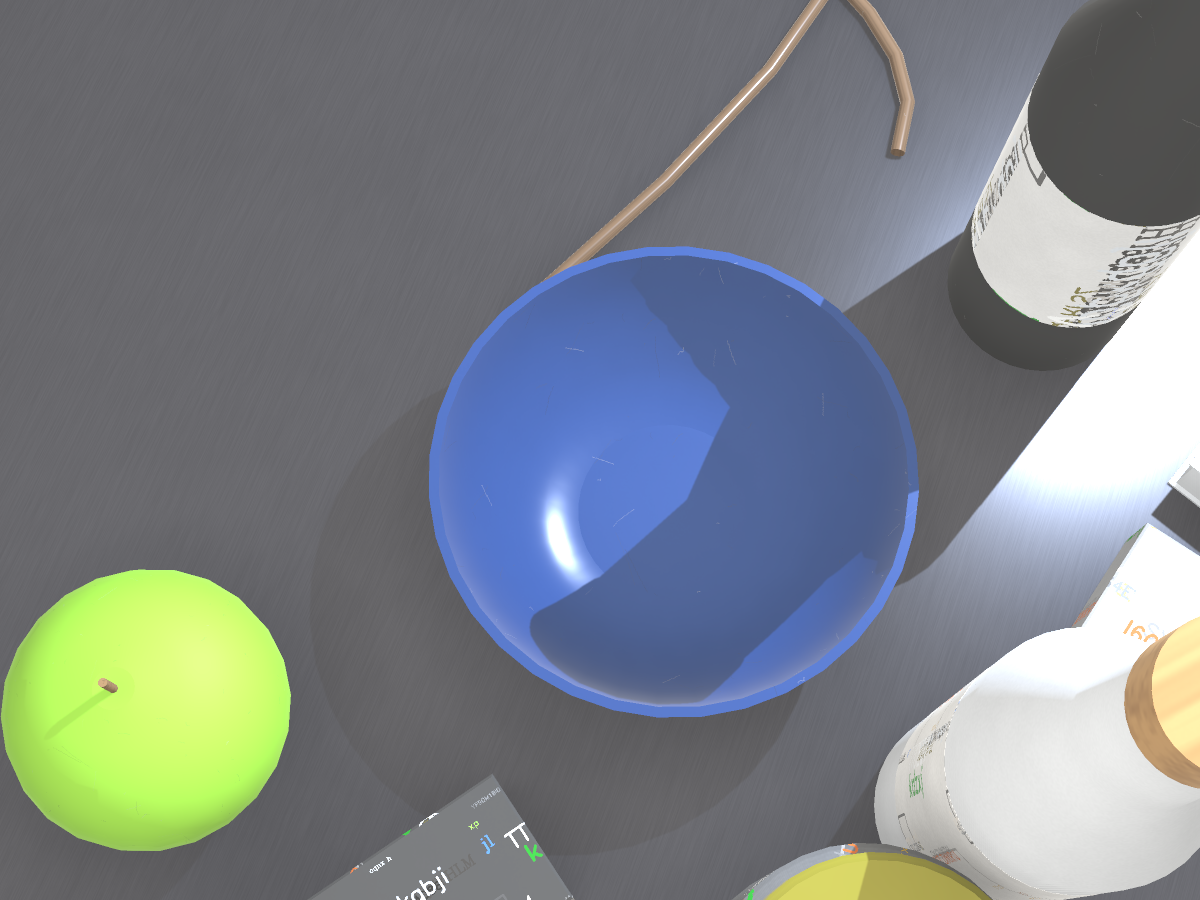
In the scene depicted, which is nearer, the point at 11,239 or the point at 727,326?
the point at 727,326

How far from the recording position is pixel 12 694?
1.554 feet

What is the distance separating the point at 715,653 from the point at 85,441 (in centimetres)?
21.7

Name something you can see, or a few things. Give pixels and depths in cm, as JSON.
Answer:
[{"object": "bowl", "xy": [673, 482], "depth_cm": 55.0}]

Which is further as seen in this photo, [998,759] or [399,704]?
[399,704]

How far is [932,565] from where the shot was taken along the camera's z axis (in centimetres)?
54.6

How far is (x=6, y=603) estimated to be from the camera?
54.4 centimetres

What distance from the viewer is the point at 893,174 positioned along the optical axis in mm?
586

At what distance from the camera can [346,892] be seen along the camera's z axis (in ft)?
1.586

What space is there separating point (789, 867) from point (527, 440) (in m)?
0.173

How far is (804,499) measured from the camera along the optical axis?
544mm

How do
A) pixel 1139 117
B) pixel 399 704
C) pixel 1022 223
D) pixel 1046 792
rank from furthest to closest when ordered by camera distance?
pixel 399 704 > pixel 1022 223 > pixel 1139 117 > pixel 1046 792

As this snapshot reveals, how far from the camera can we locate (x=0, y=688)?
21.11 inches

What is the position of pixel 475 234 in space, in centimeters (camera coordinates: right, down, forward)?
(-4.2, -7.3, 58.0)

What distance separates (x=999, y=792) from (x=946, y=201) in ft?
0.856

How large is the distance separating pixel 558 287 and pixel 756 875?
0.619 ft

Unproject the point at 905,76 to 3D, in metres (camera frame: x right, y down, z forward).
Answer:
(0.106, -0.129, 0.591)

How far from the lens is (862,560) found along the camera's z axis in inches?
20.36
